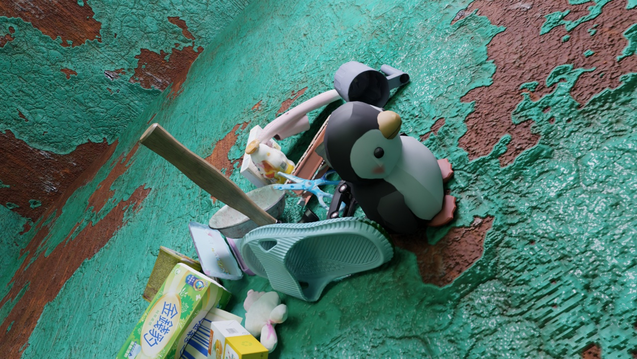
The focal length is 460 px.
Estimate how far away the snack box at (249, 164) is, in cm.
99.5
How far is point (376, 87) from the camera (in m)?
0.846
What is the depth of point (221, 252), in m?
0.855
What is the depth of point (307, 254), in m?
0.613
